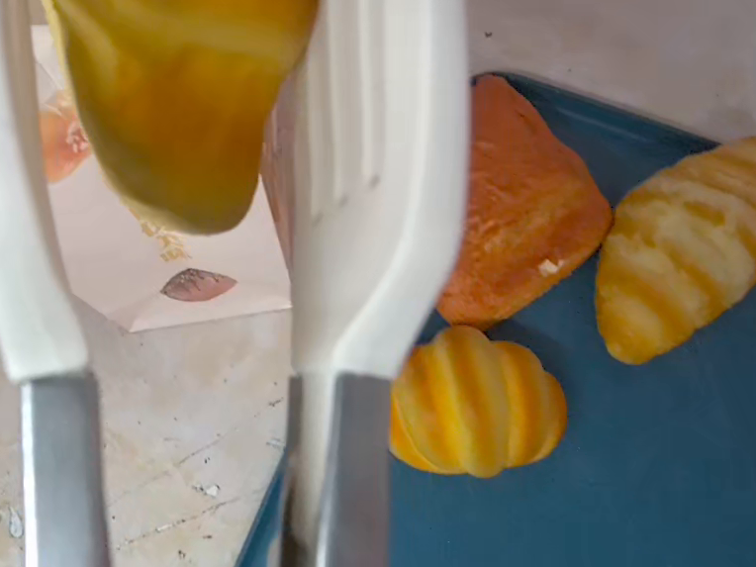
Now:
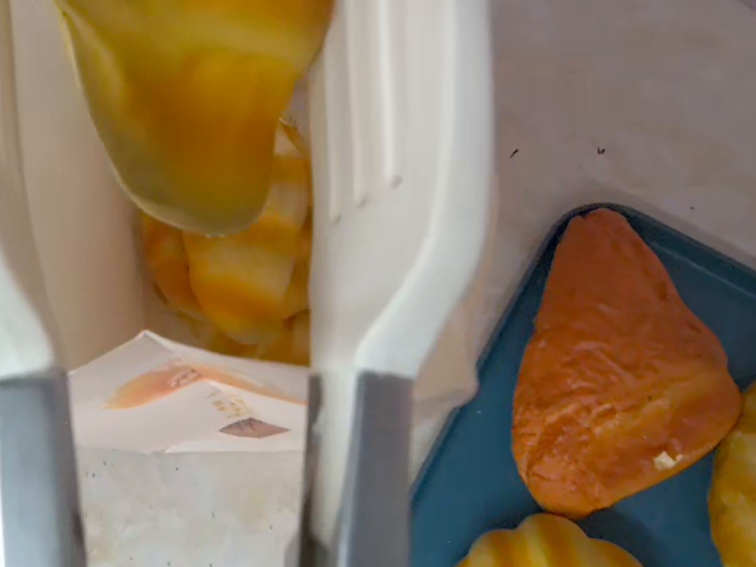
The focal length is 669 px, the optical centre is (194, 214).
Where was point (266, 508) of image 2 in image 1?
[219, 365]
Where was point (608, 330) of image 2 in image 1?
[487, 162]
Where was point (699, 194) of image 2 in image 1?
[574, 58]
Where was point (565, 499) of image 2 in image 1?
[465, 309]
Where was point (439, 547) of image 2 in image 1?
hidden
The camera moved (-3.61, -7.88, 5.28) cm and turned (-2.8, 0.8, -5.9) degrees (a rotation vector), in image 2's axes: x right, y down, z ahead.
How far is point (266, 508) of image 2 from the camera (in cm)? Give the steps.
Match in image 1: (219, 365)
Lens distortion: small, but non-square pixels can throw off triangulation
Estimated depth ≈ 35.2 cm
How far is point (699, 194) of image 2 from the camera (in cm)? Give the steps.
Match in image 1: (574, 58)
Lens distortion: small, but non-square pixels can throw off triangulation
Estimated depth ≈ 37.3 cm
